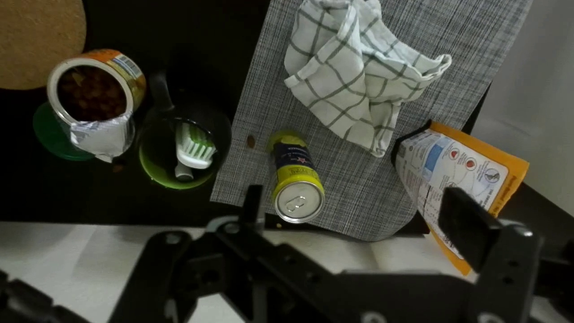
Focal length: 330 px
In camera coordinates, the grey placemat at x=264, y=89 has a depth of 43 centimetres.
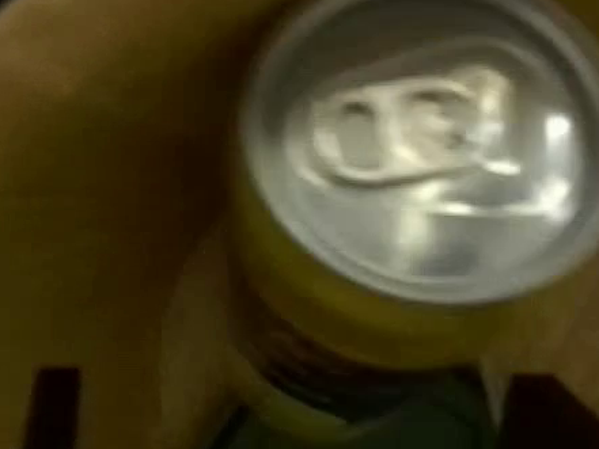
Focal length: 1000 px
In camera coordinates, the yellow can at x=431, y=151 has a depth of 17 centimetres.
